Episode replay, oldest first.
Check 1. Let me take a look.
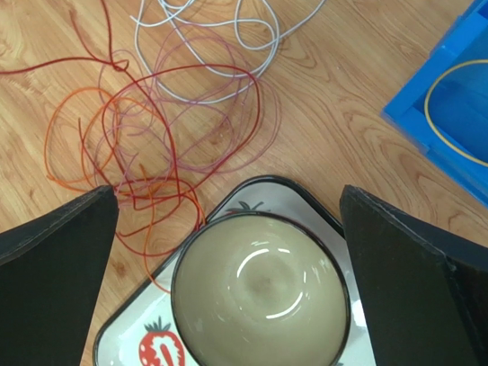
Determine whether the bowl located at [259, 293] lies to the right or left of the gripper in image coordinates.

right

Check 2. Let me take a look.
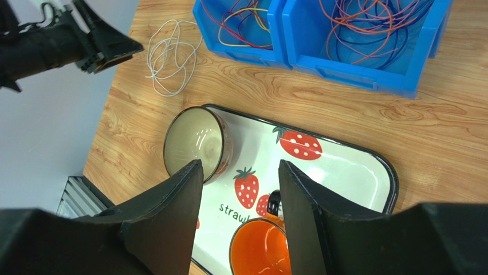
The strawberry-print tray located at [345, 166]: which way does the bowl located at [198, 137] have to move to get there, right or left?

right

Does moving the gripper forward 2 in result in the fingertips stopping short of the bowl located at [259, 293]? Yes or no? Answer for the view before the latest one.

No.

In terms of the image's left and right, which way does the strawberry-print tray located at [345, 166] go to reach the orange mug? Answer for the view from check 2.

left

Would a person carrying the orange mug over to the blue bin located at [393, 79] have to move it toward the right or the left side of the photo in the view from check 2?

right

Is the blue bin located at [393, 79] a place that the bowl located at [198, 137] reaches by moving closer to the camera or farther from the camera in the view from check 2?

closer

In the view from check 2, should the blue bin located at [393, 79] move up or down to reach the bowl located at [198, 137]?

down

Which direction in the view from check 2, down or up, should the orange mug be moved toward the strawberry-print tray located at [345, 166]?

up

